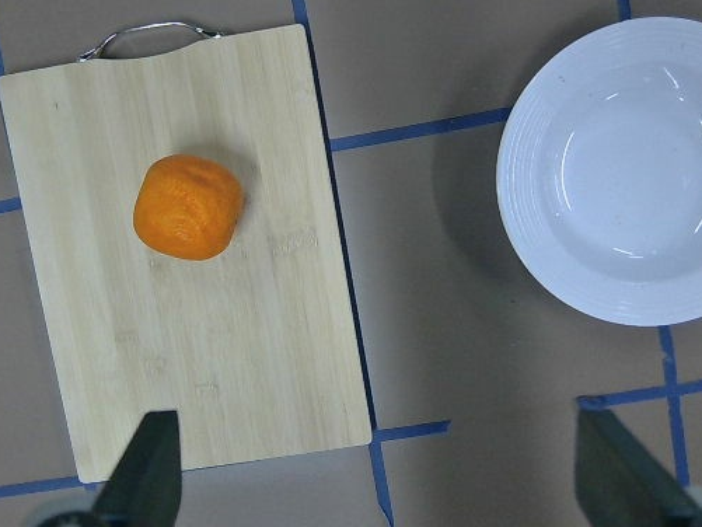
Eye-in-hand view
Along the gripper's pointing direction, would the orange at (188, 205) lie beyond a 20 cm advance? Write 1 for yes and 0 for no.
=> 1
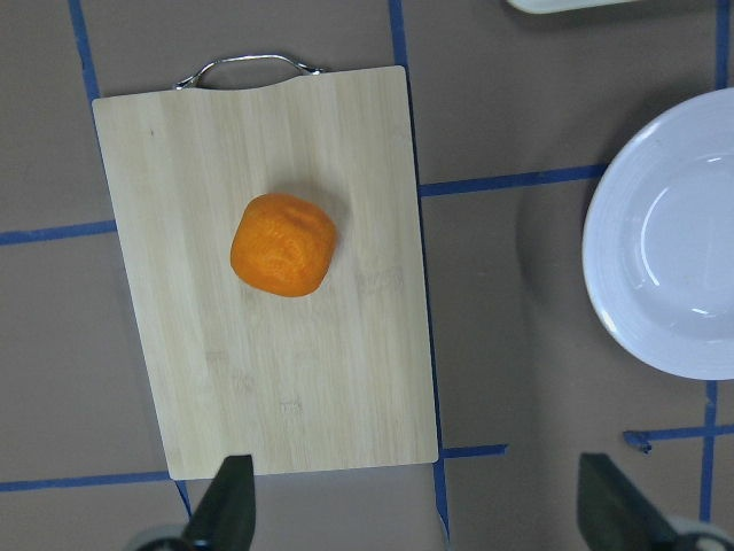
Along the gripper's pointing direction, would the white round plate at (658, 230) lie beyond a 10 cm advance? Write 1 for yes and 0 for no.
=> 1
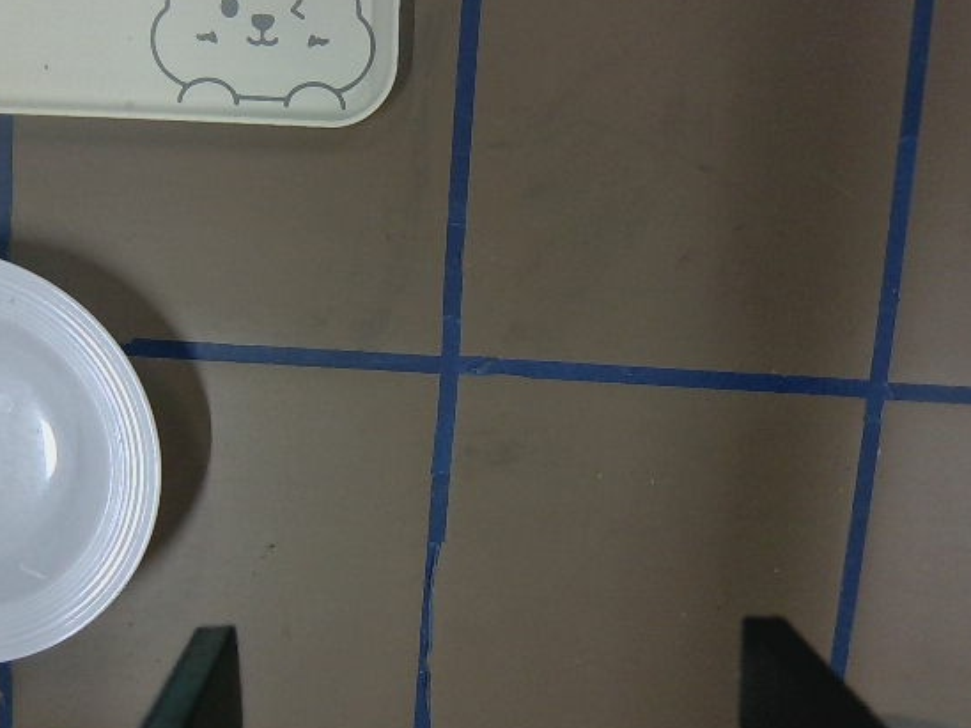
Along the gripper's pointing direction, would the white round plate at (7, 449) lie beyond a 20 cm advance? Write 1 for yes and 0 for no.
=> 1
